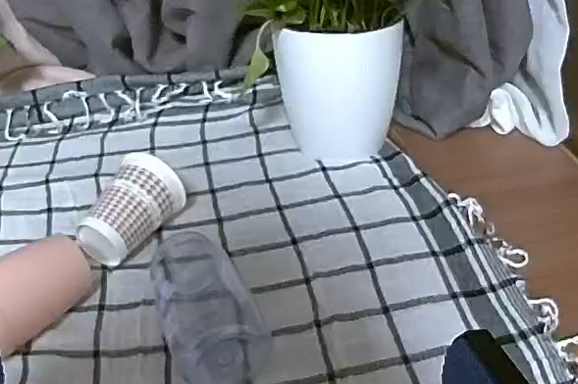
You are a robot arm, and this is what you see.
Operator: If you packed items into a bag while scanning the picture left to right, would the dotted paper cup at pixel [144, 194] go in after the white potted plant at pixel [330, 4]?
Robot: no
Operator: Is the strip of image to the left of the dotted paper cup at pixel [144, 194] wider than the strip to its right?
Robot: no
Operator: Which of the pink cup at pixel [29, 287] or the white potted plant would come nearer the other if slid leftward in the camera's view?
Robot: the white potted plant
Operator: If y increases upward from the bottom of the image, is the y of the white potted plant minus the y of the pink cup at pixel [29, 287] positive or negative?
Robot: positive
Operator: Going from the bottom of the image toward the top, which do you get to later: the pink cup at pixel [29, 287] or the white potted plant?
Robot: the white potted plant
